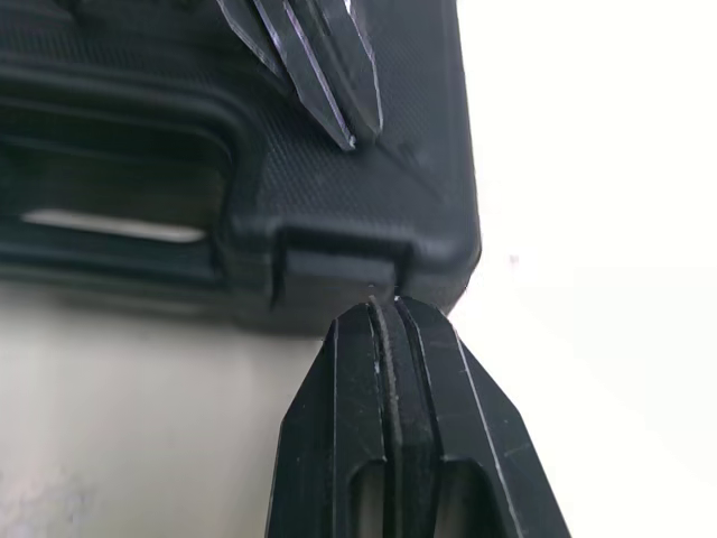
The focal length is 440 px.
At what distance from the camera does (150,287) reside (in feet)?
0.387

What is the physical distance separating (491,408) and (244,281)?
0.073 metres

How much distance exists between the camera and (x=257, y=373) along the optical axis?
135mm

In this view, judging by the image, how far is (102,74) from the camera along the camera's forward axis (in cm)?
11.2

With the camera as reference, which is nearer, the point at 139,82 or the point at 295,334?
the point at 139,82

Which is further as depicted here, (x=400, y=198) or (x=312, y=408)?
(x=400, y=198)

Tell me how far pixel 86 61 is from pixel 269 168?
0.056 m

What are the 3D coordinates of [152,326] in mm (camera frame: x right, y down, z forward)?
(-64, 17, 136)

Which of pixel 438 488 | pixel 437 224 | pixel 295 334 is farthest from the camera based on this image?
pixel 295 334

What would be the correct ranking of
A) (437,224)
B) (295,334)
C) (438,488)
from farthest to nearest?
(295,334) → (437,224) → (438,488)

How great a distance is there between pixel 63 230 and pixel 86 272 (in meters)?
0.013

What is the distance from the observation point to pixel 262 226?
10.4cm

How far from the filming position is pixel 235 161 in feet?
0.368

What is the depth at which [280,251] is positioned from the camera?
0.108 m

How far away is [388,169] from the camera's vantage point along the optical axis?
11.5cm

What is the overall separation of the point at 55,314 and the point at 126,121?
0.064 metres

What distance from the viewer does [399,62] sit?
0.134 metres

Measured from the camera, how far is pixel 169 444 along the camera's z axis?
0.122m

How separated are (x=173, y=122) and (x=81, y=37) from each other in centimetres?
3.3

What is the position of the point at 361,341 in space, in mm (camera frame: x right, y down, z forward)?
(0, 11, 71)

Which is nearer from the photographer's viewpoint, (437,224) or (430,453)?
(430,453)

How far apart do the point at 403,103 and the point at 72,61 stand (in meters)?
0.087

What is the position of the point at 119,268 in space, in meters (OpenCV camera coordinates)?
(-0.062, -0.001, 0.114)
